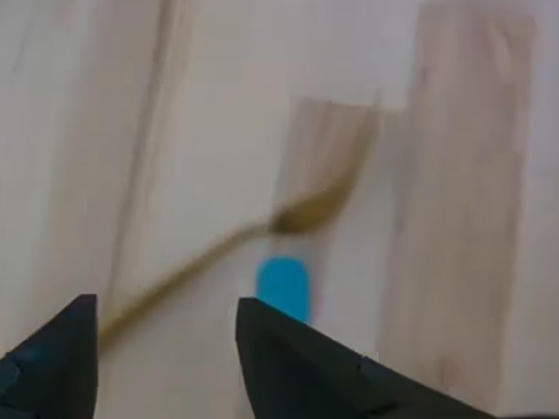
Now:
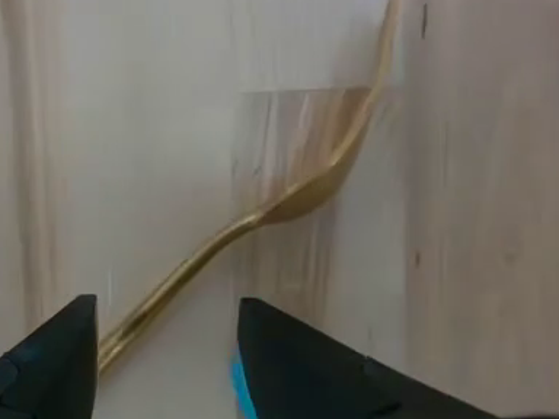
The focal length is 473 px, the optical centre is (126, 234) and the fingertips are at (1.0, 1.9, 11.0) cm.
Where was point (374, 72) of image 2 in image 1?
[386, 104]
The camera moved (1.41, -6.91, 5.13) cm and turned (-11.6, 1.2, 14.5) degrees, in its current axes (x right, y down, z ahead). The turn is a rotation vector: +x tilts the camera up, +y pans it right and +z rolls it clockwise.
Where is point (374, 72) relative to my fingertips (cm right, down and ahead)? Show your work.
Match in image 1: (386, 104)
Lens distortion: small
With the camera's turn undone = (386, 104) rotated by (11.6, -1.2, -14.5) degrees = (341, -71)
Disparity in y = -71 - 72 = -143 px
Pixels from centre = -71 - 234 = -305 px
Depth = (focal length × move down - pixels from centre × move ahead) / disparity = (473 × (-6.91) - (-305) × 5.13) / (-143) = (-3268.43 - (-1564.65)) / (-143) = -1703.78 / (-143) = 11.9 cm
Right of the camera = (x - centre x) × depth / focal length = (374 - 126) × 11.9 / 473 = 6.2 cm
Down from the camera = (y - centre y) × depth / focal length = (72 - 234) × 11.9 / 473 = -4.1 cm
Offset = (right, down, depth) - fingertips = (6.2, -4.1, 11.9) - (1.0, 1.9, 11.0) = (5.2, -6.0, 0.9) cm
Between the fingers? no
